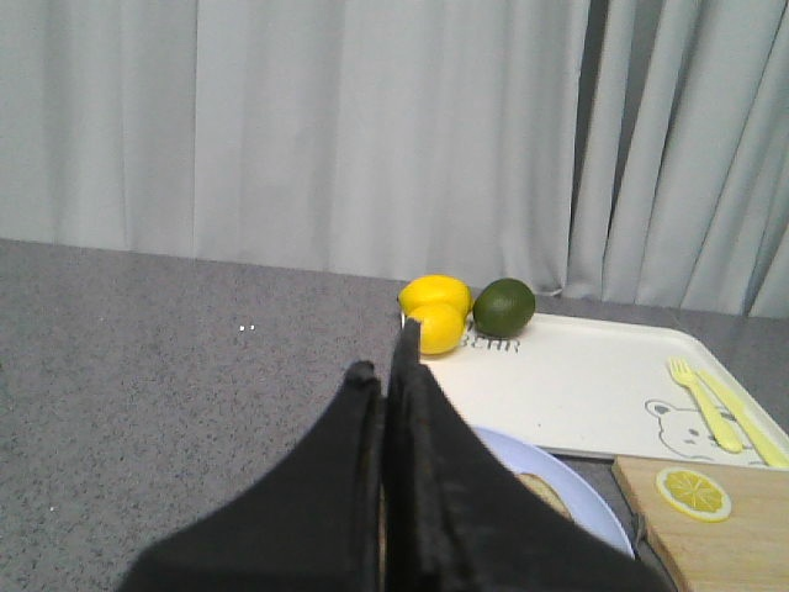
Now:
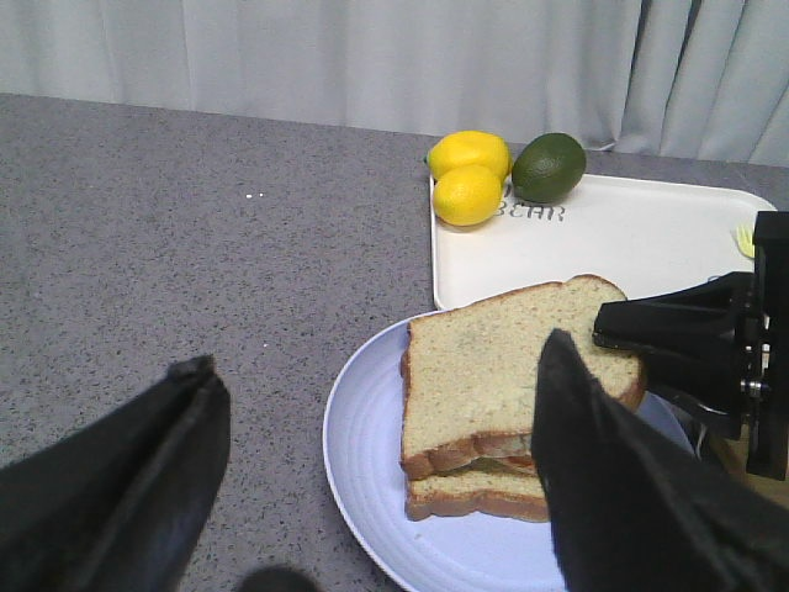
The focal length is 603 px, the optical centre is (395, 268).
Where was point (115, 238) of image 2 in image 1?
[121, 362]
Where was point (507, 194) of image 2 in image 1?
[469, 328]
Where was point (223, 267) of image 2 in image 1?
[217, 387]
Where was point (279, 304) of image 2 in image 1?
[266, 418]
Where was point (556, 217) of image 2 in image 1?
[512, 349]
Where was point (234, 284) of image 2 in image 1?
[226, 401]
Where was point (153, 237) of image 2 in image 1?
[155, 361]
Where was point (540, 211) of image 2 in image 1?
[498, 343]
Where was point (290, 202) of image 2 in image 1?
[278, 334]
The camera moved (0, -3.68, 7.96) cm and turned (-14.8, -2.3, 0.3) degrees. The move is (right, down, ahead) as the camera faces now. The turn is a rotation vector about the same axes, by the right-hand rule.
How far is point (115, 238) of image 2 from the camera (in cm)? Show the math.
In image 1: (121, 362)
Lens distortion: small
Corrected for the turn = (121, 362) rotated by (14.8, 2.3, -0.3) degrees = (152, 206)
Shift in x = 152 − 115 = 37 px
Pixels from centre = 152 − 395 = -243 px
Depth = (focal length × move right − pixels from centre × move ahead) / shift = (603 × 0 − (-243) × 7.96) / 37 = (0 − (-1934.28)) / 37 = 1934.28 / 37 = 52.3 cm
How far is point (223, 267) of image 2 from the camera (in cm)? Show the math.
In image 1: (217, 387)
Lens distortion: small
Corrected for the turn = (217, 387) rotated by (14.8, 2.3, -0.3) degrees = (246, 230)
Shift in y = 230 − 267 = -37 px
Pixels from centre = 230 − 268 = -38 px
Depth = (focal length × move down − pixels from centre × move ahead) / shift = (603 × (-3.68) − (-38) × 7.96) / (-37) = (-2219.04 − (-302.48)) / (-37) = -1916.56 / (-37) = 51.8 cm
